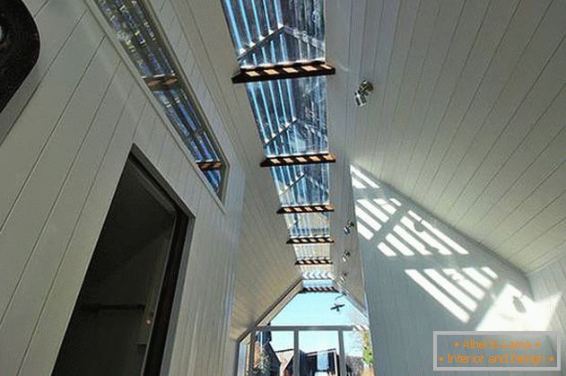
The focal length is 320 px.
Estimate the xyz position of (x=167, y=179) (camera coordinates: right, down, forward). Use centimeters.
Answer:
(-65, -5, 183)

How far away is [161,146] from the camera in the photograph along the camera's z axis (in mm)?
1789

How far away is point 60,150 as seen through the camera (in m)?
1.09

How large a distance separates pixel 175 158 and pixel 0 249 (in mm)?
1131

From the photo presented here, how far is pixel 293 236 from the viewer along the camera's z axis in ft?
20.3

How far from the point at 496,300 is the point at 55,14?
10.3 feet

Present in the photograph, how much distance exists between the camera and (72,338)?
1315 millimetres

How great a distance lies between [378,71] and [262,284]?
17.9ft

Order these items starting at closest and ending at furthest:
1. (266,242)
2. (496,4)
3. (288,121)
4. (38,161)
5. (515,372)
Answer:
(38,161) → (496,4) → (515,372) → (288,121) → (266,242)

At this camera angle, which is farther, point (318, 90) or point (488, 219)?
point (318, 90)

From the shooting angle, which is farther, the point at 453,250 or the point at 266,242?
the point at 266,242

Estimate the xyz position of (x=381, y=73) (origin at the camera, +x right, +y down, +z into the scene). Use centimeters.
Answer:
(69, -81, 228)

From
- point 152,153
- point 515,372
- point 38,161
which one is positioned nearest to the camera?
point 38,161

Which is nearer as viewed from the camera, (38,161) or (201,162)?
(38,161)

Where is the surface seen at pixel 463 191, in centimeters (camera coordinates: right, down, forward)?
(136, 3, 244)

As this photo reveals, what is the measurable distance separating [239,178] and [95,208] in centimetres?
225

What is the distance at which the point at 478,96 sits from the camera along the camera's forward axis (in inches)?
69.0

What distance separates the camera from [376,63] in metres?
2.26

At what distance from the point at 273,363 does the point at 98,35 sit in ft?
28.1

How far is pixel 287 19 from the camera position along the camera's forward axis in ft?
8.55

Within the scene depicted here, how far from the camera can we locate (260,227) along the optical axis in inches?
201

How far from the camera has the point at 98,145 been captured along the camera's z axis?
4.21ft

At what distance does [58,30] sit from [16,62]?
28 centimetres
